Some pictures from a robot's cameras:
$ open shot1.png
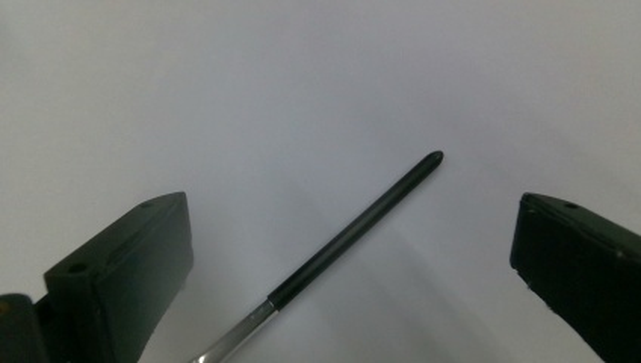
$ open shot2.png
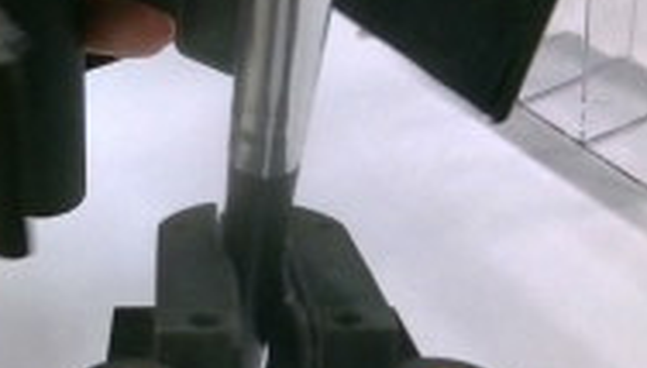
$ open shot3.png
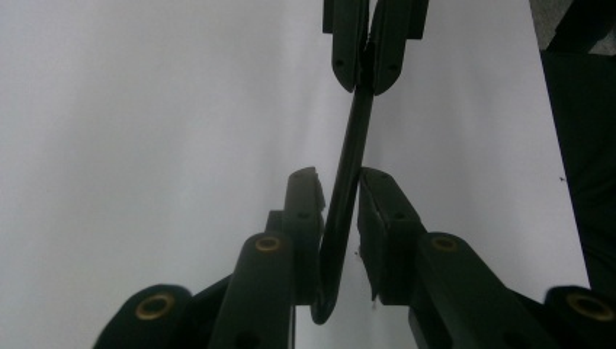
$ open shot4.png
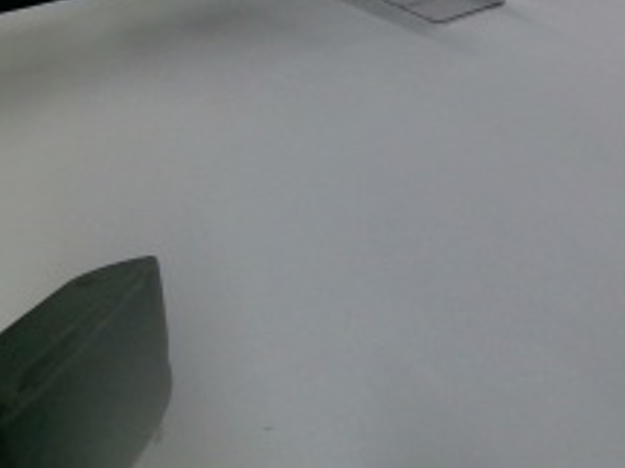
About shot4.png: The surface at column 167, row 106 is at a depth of 362 millimeters.
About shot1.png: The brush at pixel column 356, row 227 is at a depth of 142 millimeters.
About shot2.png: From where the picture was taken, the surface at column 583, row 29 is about 296 millimeters away.
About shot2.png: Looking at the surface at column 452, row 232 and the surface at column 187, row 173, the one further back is the surface at column 187, row 173.
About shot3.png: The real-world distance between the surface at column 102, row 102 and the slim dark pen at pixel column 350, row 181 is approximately 168 millimeters.
